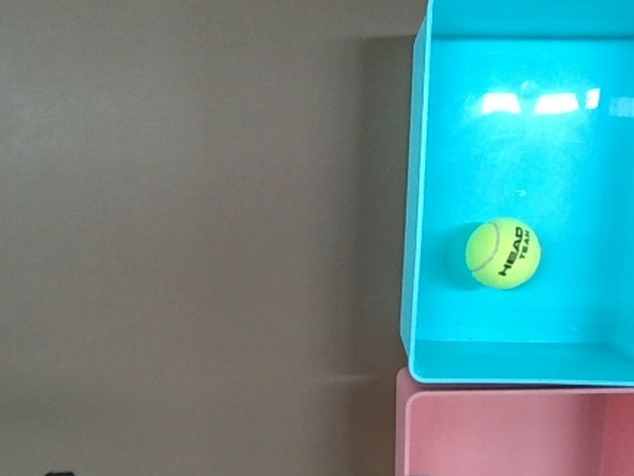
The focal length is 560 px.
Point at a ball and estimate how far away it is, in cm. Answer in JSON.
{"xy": [502, 251], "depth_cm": 49.6}
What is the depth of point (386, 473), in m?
0.604
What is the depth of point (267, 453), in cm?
60.3
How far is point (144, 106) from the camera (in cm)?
54.9
